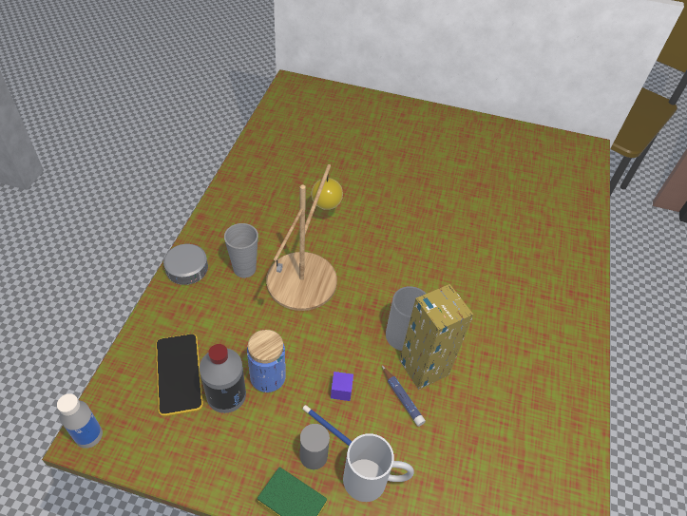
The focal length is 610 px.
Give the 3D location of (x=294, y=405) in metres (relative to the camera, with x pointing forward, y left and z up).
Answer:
(1.071, 0.087, -0.260)

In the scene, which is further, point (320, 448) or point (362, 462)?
point (362, 462)

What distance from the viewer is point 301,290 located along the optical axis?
121.1 centimetres

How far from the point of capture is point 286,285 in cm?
121.6

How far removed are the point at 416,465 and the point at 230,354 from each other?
0.361 meters

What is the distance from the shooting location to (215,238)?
130.1cm

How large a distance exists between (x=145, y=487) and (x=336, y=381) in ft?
1.161

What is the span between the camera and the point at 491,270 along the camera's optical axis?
129.0cm

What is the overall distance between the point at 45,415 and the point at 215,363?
4.139ft

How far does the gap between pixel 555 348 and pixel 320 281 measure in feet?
1.554

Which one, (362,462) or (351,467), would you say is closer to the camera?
(351,467)

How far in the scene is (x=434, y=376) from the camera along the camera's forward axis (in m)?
1.094

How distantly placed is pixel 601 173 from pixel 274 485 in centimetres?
108.5

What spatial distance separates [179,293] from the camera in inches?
47.47

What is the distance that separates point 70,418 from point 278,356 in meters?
0.332

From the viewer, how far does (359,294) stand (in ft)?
4.038

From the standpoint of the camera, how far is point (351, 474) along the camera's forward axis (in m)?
0.918

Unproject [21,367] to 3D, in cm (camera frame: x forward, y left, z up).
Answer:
(201.8, 108.0, -36.6)

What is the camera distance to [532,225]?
1.379m

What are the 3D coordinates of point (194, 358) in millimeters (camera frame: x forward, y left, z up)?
(1107, 273, -184)
